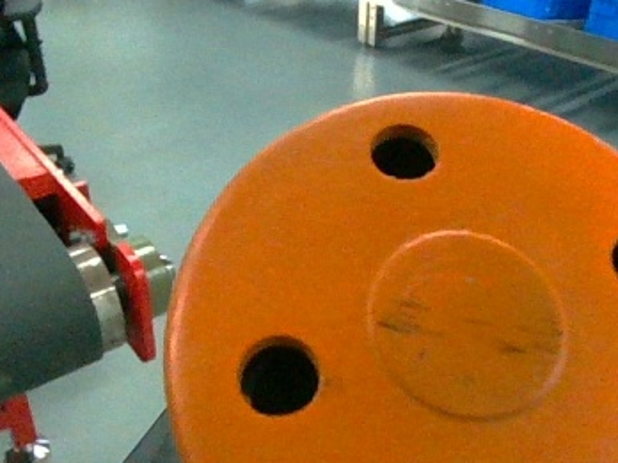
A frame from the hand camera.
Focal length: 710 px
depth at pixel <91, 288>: 505 mm
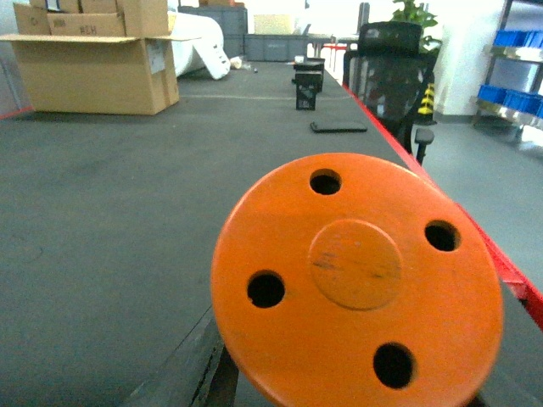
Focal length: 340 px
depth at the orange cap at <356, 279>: 73 mm
